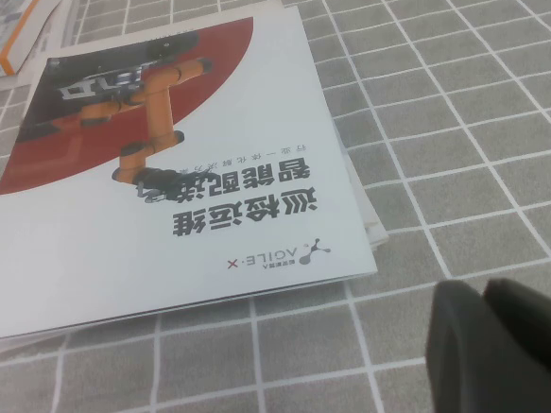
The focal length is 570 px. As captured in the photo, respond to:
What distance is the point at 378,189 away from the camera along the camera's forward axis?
13.06 inches

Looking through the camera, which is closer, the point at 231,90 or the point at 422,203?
the point at 422,203

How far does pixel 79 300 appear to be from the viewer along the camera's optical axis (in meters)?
0.278

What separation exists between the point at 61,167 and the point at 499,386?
1.111 feet

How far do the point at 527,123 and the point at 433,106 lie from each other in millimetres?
58

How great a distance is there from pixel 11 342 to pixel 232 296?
119mm

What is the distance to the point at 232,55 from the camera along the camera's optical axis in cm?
43.6

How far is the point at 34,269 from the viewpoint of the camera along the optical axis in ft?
0.980

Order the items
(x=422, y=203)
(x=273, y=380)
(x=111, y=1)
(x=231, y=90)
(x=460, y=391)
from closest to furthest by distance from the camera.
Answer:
(x=460, y=391) → (x=273, y=380) → (x=422, y=203) → (x=231, y=90) → (x=111, y=1)

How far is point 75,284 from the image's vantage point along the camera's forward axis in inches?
11.29

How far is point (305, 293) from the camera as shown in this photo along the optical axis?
28.3cm

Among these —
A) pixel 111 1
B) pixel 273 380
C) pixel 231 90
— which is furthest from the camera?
pixel 111 1

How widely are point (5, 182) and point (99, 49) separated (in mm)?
171

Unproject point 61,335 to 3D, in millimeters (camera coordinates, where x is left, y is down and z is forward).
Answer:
(109, 65, 287)

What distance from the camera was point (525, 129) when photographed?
35.1 cm

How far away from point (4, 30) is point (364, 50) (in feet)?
1.013

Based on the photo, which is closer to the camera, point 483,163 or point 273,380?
point 273,380

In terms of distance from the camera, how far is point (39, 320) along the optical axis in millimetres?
273

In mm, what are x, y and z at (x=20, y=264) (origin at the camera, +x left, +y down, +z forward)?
(137, 31, 304)

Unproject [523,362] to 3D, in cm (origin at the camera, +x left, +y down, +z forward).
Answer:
(-3.4, 2.1, 7.9)

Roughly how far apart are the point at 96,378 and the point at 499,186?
231 mm

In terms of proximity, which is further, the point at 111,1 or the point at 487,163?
the point at 111,1

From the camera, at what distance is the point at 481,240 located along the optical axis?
0.292 meters
